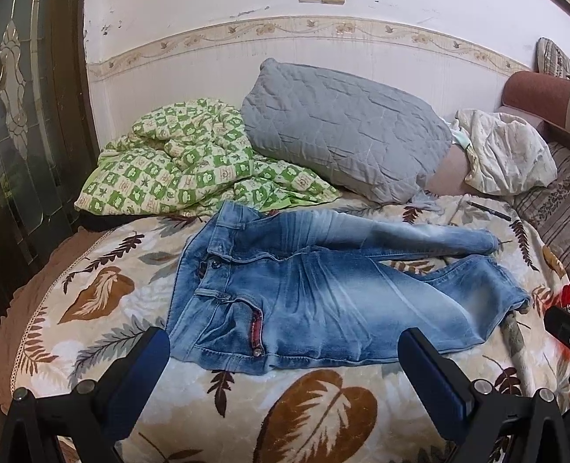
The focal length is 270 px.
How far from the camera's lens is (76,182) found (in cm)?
88.9

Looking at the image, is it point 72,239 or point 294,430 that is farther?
point 72,239

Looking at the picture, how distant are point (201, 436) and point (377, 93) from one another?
0.829 m

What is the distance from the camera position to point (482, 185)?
2.245 ft

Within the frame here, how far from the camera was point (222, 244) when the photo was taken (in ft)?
1.475

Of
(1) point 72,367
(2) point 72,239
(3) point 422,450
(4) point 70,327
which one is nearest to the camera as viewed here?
(3) point 422,450

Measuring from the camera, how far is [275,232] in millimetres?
458

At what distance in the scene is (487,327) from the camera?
269 millimetres

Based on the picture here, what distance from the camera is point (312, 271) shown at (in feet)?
1.302

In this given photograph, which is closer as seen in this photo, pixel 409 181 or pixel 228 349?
pixel 228 349

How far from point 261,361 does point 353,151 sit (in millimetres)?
523

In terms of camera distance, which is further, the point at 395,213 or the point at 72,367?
the point at 395,213

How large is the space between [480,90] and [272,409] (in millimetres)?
1290

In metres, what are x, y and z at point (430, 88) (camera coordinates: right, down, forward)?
(0.571, -0.577, 0.843)

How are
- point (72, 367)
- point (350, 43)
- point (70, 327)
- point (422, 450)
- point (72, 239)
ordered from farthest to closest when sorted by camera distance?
1. point (350, 43)
2. point (72, 239)
3. point (70, 327)
4. point (72, 367)
5. point (422, 450)

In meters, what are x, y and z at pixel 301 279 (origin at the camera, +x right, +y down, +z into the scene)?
(0.024, 0.072, 0.399)

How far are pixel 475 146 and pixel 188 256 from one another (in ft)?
2.917

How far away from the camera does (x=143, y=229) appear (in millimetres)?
568

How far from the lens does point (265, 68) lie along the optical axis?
758 mm

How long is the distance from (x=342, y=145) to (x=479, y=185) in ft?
1.603

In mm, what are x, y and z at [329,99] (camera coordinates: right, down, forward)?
(121, -365, 672)

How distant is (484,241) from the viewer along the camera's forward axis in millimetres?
423

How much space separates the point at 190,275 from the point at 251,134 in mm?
460
